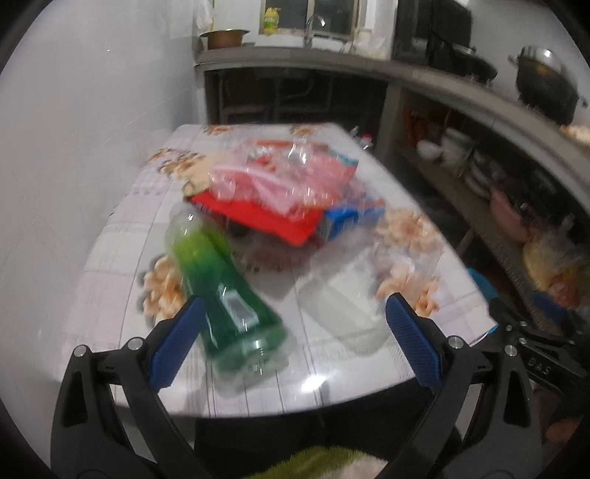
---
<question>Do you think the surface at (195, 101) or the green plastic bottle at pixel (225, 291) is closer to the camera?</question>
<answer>the green plastic bottle at pixel (225, 291)</answer>
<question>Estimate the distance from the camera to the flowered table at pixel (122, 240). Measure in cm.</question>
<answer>25.8 centimetres</answer>
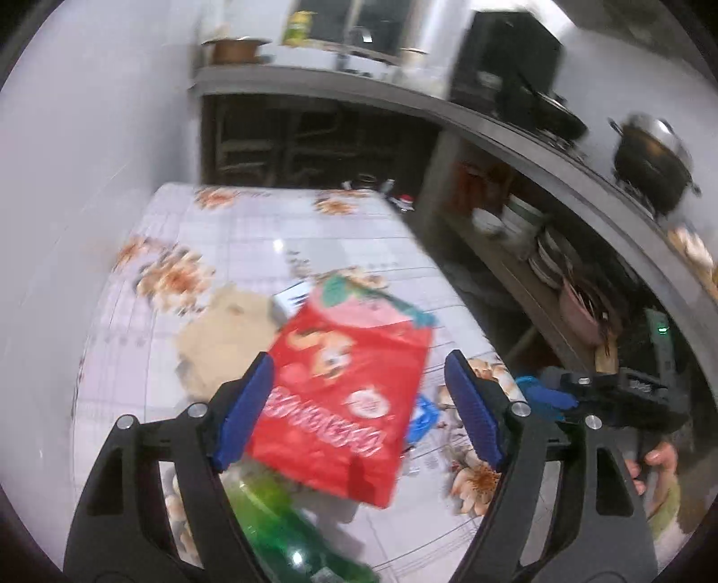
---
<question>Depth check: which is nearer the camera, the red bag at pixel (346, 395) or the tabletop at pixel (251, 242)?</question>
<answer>the red bag</answer>
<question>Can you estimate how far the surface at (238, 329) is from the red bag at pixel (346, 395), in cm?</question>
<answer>11.0 centimetres</answer>
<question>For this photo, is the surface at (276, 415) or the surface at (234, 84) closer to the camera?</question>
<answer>the surface at (276, 415)</answer>
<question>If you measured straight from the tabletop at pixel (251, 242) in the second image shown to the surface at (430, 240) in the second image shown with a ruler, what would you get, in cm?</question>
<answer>93.4 centimetres</answer>
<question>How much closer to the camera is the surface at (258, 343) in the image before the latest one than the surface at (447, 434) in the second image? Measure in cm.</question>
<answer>13.4 centimetres</answer>
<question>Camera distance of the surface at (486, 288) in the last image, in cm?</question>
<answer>123.4 centimetres</answer>
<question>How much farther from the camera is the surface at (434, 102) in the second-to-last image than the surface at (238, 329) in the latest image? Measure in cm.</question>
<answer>66.2 centimetres</answer>
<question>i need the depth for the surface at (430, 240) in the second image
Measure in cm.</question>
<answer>121.6 centimetres</answer>
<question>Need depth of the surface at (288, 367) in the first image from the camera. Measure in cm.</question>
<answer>18.0 centimetres</answer>
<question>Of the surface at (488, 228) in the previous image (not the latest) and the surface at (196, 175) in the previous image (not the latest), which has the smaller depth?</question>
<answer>the surface at (196, 175) in the previous image (not the latest)</answer>
